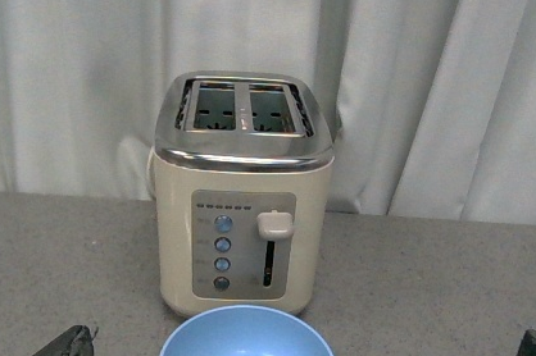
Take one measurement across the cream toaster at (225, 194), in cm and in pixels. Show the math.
Actual size ≈ 14.4 cm
Opposite edges: (155, 194), (326, 194)
Size in pixels = 326 − 155 = 171 px
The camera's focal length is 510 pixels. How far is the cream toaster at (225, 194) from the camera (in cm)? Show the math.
Depth = focal length × actual size ÷ size in pixels = 510 × 14.4 ÷ 171 = 42.9 cm
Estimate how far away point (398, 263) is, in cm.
61.9
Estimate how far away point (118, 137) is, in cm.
67.2
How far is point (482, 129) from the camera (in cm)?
62.7
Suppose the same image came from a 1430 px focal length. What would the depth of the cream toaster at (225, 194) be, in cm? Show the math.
Depth = focal length × actual size ÷ size in pixels = 1430 × 14.4 ÷ 171 = 120.4 cm
